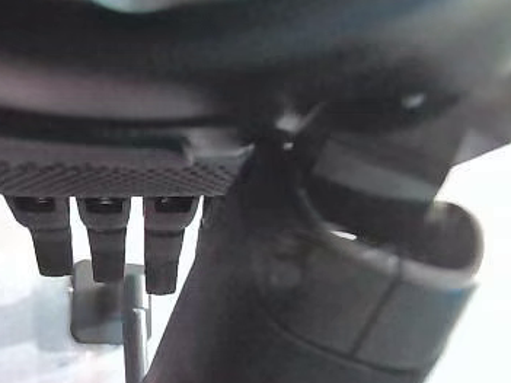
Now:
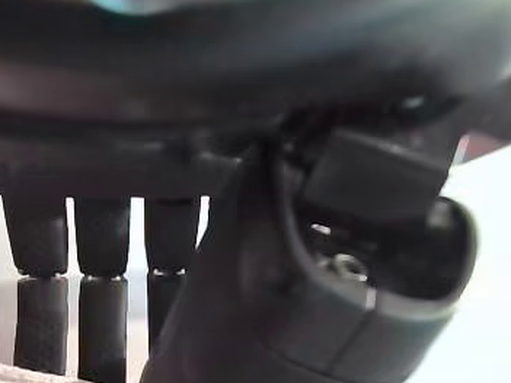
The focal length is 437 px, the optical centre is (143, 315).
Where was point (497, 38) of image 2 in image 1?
on the gripper
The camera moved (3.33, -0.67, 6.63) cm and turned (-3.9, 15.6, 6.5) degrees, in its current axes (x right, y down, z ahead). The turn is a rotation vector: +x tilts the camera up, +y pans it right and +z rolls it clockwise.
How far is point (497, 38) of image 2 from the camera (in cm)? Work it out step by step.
In image 1: it moves with the camera, so can't triangulate
Estimated depth: about 5.0 cm
